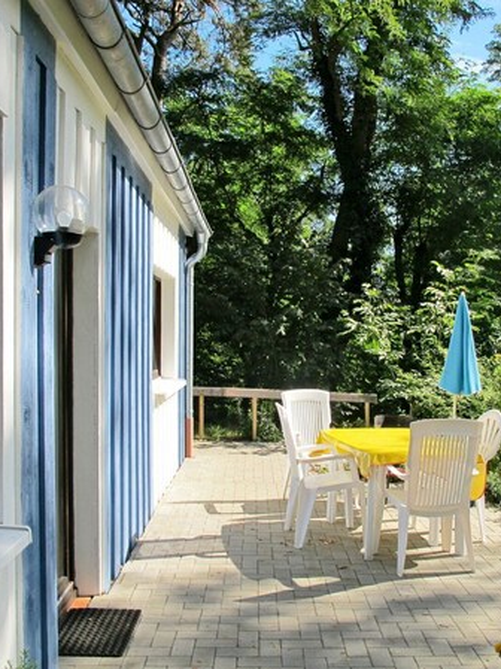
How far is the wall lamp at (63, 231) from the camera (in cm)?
266.4
